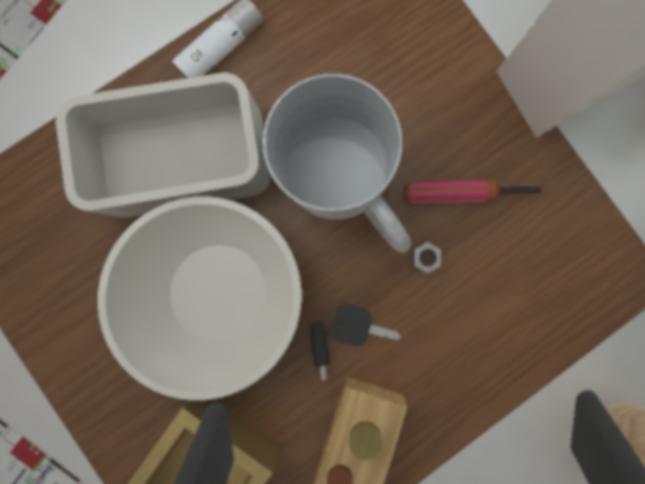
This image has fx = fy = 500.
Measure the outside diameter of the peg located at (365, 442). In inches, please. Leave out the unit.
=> 0.8
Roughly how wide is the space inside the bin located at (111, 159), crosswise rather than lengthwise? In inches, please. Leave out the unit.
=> 2.4
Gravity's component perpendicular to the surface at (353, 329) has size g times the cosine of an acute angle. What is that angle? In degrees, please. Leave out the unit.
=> 0
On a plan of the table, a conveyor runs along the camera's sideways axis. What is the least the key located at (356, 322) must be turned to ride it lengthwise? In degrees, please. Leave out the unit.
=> 15
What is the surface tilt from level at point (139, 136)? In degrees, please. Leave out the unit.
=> 0
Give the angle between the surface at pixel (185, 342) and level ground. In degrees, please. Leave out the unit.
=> 50
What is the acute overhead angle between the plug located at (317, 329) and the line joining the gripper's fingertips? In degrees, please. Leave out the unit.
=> 84
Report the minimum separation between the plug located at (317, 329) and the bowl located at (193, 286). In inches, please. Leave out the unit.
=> 0.9
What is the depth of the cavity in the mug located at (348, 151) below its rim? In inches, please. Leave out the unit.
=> 3.1
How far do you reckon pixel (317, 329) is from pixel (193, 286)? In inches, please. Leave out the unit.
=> 3.7
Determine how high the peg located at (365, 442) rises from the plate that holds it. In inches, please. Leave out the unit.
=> 0.4
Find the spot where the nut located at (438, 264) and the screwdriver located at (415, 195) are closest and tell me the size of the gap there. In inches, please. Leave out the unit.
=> 1.1
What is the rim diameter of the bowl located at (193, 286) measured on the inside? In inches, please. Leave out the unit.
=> 4.6
